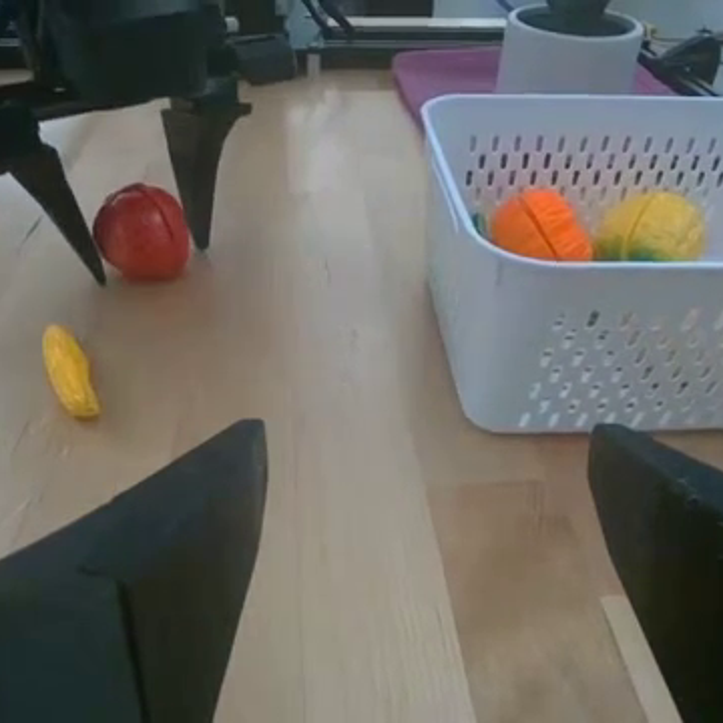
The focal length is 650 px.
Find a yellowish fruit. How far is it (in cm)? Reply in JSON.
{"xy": [651, 229], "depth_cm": 30.3}
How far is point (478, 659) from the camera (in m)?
0.193
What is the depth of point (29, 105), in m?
0.278
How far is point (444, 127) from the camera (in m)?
0.310
